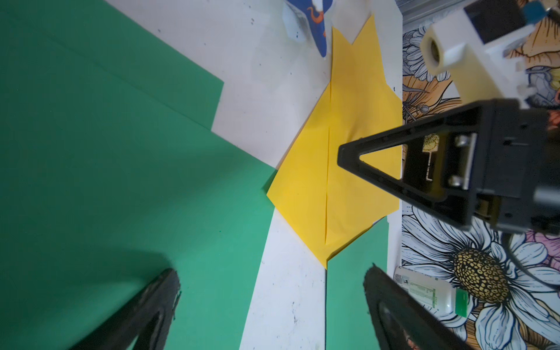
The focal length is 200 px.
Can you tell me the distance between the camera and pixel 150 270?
0.296 ft

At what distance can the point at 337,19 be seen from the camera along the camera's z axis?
20.8 centimetres

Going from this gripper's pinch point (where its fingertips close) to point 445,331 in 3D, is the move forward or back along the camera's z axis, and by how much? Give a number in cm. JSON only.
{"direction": "back", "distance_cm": 3.3}

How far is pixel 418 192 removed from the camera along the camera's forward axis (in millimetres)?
128

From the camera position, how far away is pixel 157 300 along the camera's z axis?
78mm

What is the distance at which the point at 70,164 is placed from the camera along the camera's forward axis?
2.81 inches

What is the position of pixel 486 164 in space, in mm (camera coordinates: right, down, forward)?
(118, -3, 109)

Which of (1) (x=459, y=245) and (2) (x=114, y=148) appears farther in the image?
(1) (x=459, y=245)

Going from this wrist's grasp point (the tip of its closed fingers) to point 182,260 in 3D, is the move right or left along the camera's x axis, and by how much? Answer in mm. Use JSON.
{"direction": "left", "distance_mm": 47}

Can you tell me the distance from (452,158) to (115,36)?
0.185 m

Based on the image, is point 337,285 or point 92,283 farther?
point 337,285

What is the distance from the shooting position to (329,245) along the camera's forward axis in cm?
20.6

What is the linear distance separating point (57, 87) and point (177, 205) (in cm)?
5.9

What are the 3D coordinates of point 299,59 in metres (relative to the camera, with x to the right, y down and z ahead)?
(0.021, -0.085, 0.163)

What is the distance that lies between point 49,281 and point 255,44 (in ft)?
0.479

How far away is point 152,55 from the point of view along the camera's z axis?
0.089 meters

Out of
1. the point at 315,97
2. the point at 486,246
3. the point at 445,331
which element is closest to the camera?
the point at 445,331

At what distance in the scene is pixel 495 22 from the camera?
0.133 metres

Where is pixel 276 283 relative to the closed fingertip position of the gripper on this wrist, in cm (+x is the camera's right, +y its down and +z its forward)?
(0.1, 3.1, 5.5)

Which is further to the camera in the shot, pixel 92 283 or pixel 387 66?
pixel 387 66

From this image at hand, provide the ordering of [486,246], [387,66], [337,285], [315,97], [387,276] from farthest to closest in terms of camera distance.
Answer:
[486,246] → [387,66] → [337,285] → [315,97] → [387,276]

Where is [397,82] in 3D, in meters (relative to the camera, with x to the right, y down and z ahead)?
(0.242, -0.158, 0.383)

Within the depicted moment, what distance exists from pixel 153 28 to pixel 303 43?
11.8 centimetres

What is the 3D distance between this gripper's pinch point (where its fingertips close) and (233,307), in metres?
0.049

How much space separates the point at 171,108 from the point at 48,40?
0.136 ft

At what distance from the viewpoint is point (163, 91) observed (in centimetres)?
9.2

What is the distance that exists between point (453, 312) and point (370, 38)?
444mm
